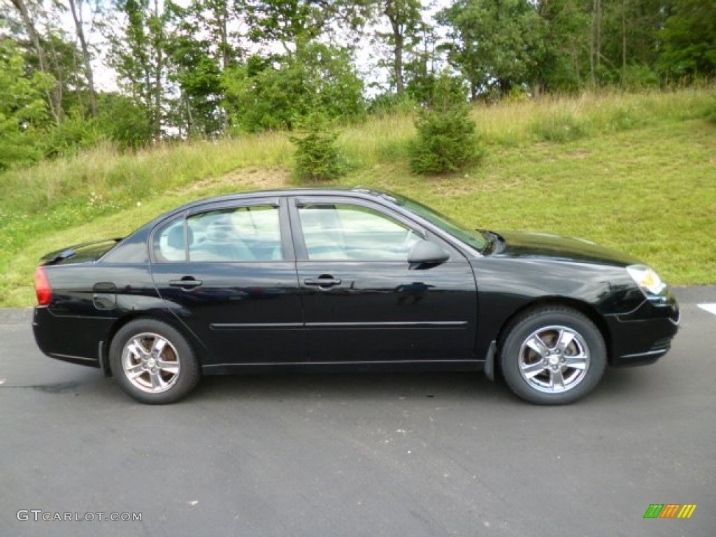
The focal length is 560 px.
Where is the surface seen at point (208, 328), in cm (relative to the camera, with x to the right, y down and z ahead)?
(-108, 44, 402)

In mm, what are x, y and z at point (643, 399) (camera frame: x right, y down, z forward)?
(2007, 921, 3910)

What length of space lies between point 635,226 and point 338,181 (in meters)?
6.15

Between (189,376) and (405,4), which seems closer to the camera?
(189,376)

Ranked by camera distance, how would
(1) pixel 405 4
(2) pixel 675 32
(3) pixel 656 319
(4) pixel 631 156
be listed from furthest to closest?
(1) pixel 405 4
(2) pixel 675 32
(4) pixel 631 156
(3) pixel 656 319

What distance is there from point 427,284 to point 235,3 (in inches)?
1226

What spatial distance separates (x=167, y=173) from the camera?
13781 mm

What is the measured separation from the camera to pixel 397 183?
1175cm

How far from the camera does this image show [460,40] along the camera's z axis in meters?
32.1

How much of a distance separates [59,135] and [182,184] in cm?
997

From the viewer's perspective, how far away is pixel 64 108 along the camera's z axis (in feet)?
125

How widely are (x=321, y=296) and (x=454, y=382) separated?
51.6 inches

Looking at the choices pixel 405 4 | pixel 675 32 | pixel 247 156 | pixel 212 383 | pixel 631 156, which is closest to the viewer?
pixel 212 383

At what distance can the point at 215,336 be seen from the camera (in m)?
4.03

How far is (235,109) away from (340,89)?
7801mm

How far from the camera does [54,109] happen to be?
36.0 metres

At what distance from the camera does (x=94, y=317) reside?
4.10m

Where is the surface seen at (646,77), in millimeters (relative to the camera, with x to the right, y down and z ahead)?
(12271, -8107, 23672)

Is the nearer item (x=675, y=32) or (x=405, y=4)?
(x=675, y=32)

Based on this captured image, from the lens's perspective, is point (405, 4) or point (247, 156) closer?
point (247, 156)

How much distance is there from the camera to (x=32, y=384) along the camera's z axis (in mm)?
4656

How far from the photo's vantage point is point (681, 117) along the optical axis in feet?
41.7

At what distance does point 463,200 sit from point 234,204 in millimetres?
6935
